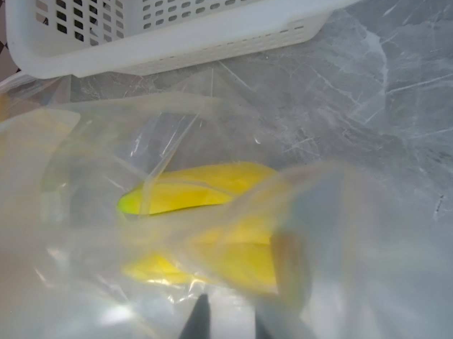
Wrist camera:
offset from gripper axis to the white basket at <155, 12> ... 3.4 in left; 4.5 in up.
the white basket at <155, 12> along-axis offset from the jaw tips ... 9.7 in.
